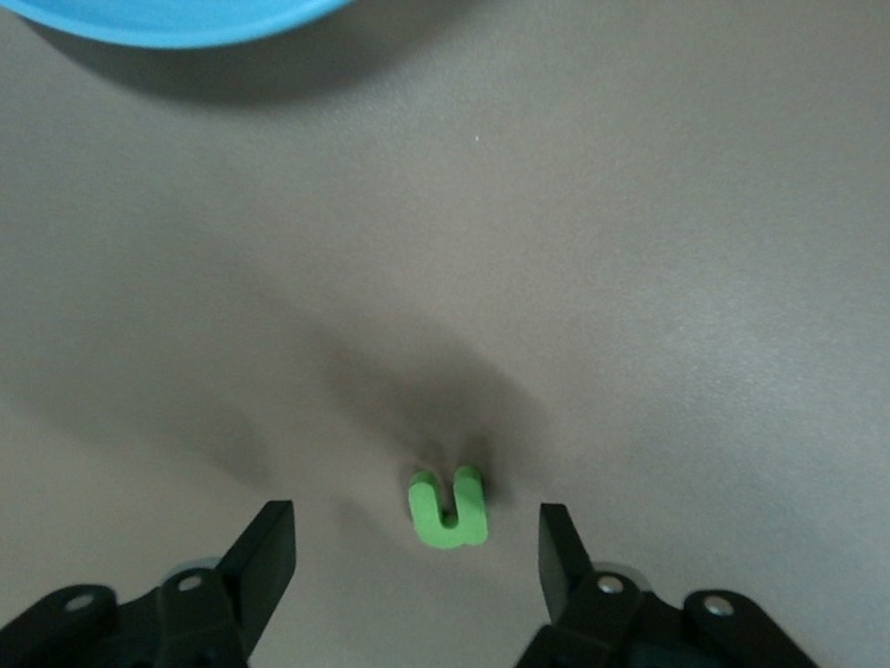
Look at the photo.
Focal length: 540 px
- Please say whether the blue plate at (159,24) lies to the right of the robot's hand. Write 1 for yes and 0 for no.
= 0
